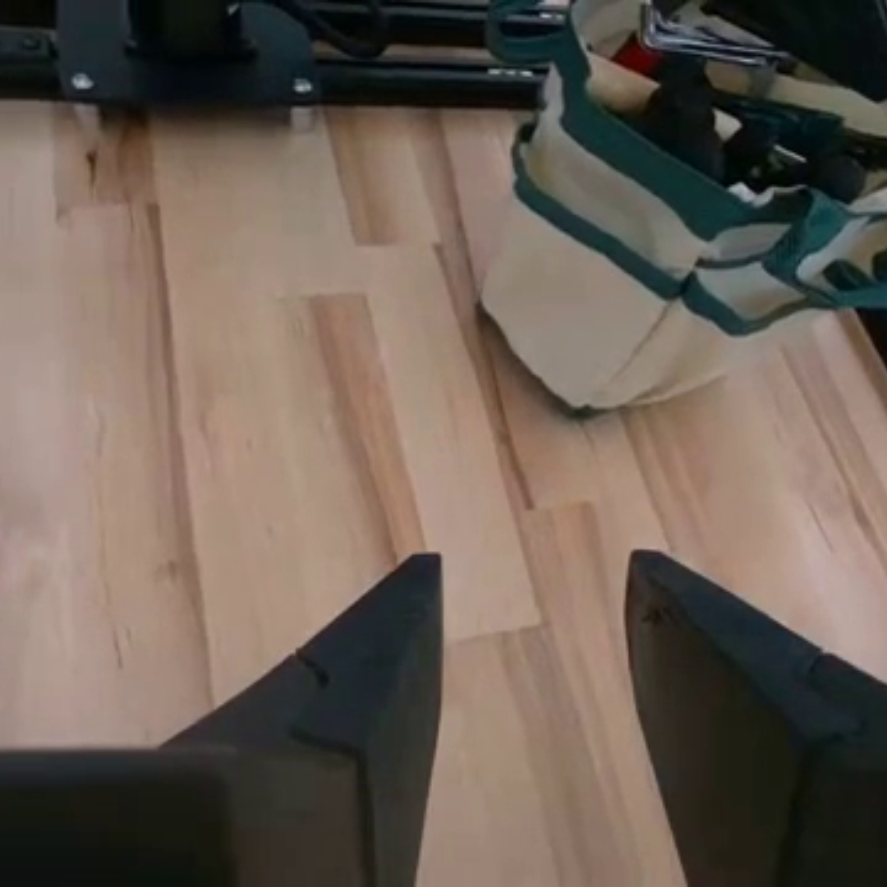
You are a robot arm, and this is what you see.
Prompt: For the gripper to distance itself from the bag at (651,267), does it need to move left or right?
(a) right
(b) left
Response: b

Prompt: In the camera frame, which vertical direction should the end effector take to move toward the bag at (651,267): up or down?
(a) down
(b) up
Response: b

Prompt: If the gripper moves 40cm forward, will its fingertips undershoot the bag at (651,267)?
(a) No
(b) Yes
Response: a

